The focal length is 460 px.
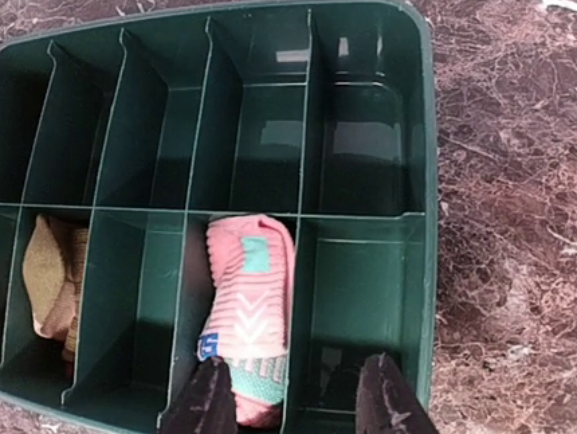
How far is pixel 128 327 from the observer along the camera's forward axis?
285 millimetres

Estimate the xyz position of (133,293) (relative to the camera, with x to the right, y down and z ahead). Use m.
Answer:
(-0.104, 0.052, 0.294)

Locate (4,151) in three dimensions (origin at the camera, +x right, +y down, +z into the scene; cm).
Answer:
(-21.5, -4.8, 30.1)

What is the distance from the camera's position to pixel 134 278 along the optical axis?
0.969 feet

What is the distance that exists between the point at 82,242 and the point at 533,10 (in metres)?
0.36

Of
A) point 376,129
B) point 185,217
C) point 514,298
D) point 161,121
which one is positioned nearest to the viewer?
point 185,217

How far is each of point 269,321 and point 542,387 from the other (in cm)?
17.5

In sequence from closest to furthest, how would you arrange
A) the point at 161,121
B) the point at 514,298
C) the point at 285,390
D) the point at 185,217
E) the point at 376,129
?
1. the point at 285,390
2. the point at 185,217
3. the point at 514,298
4. the point at 376,129
5. the point at 161,121

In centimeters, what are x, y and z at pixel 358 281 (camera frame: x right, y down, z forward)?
(4.3, 3.9, 27.6)

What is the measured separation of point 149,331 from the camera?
29.3cm

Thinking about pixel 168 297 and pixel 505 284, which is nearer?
pixel 505 284

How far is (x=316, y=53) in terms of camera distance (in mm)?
246

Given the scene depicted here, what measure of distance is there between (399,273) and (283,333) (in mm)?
91

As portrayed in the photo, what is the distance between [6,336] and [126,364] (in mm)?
82

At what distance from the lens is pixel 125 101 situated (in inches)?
10.70

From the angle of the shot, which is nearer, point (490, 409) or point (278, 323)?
point (278, 323)

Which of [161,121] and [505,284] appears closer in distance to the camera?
[505,284]

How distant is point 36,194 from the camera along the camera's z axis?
275mm

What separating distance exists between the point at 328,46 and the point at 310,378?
0.20 m

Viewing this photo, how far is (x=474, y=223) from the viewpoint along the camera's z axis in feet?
0.89

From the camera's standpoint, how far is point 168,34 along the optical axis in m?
0.26

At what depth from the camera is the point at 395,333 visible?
0.869 feet

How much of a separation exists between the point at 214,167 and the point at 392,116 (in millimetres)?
121
